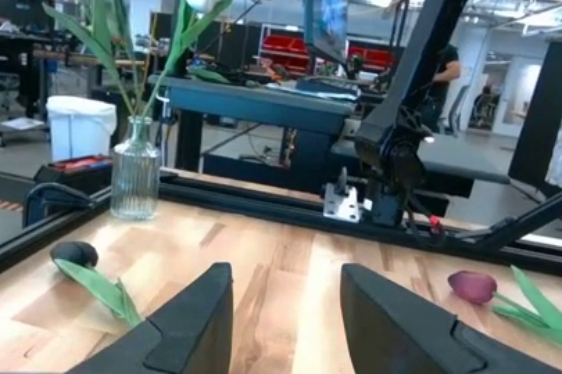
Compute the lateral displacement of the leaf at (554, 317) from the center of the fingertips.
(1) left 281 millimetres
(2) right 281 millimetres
(2)
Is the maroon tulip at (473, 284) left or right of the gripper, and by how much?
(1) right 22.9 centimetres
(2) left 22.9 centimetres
(1)
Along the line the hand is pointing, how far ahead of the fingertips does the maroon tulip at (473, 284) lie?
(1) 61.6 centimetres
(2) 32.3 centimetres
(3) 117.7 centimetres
(2)
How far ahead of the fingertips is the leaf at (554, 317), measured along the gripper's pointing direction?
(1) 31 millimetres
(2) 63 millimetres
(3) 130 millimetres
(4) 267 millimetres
(4)
